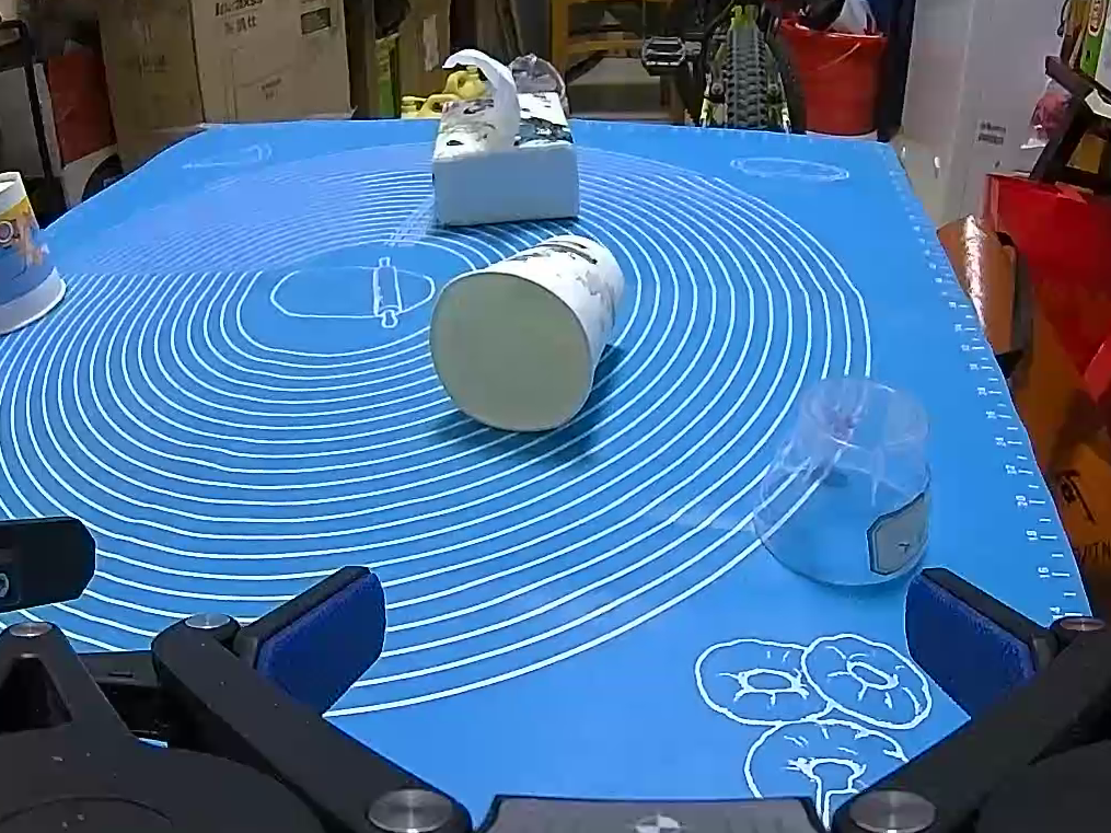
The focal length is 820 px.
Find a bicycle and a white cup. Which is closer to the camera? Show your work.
Bicycle: at (742, 80), depth ~ 90.7 cm
White cup: at (523, 326), depth ~ 31.2 cm
Comparison: 31.2 < 90.7
Answer: white cup
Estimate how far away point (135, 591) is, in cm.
24.8
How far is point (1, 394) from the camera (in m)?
0.344
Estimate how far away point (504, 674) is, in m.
0.235
